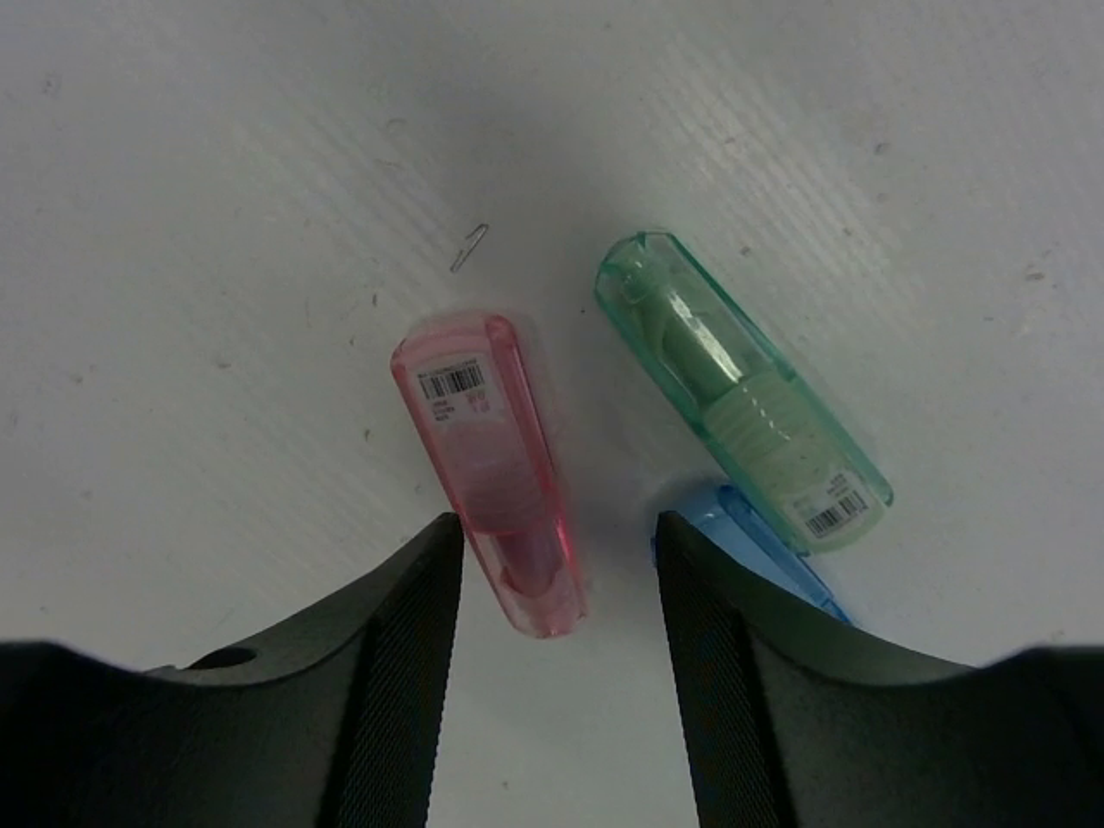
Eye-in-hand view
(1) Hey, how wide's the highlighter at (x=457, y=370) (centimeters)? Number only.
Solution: 2.5
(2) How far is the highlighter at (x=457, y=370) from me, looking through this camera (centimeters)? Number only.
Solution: 13.9
